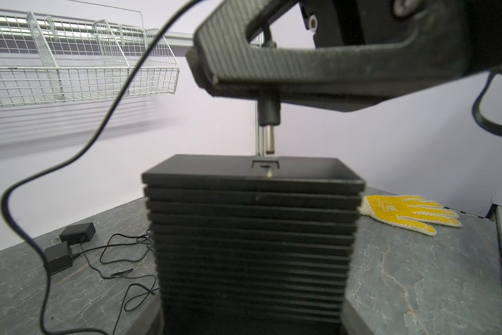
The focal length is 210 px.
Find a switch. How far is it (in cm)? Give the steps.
Pixel: (252, 229)
Edge pixels: (155, 261), (350, 261)
Apparent size = 350 - 155 = 195 px
Real size ≈ 5.9 cm
Depth = focal length · real size / apparent size = 210 · 5.9 / 195 = 6.4 cm
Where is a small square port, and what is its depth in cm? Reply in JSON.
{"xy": [264, 164], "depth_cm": 6.7}
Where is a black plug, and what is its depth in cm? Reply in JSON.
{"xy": [268, 111], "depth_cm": 7.4}
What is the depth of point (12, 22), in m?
0.368
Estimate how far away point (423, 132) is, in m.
0.550
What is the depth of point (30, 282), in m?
0.353
